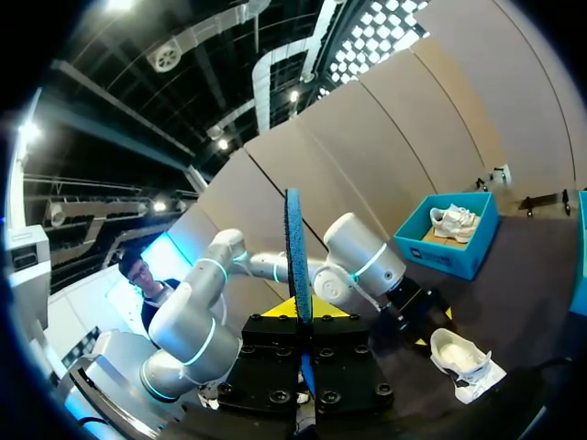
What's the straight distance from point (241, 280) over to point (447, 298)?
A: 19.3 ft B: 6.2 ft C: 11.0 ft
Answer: B
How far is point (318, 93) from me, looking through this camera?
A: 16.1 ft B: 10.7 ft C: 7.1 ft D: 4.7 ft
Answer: A
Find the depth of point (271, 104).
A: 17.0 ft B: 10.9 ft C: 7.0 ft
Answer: A
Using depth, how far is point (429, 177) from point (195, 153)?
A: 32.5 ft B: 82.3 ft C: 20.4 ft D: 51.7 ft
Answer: C
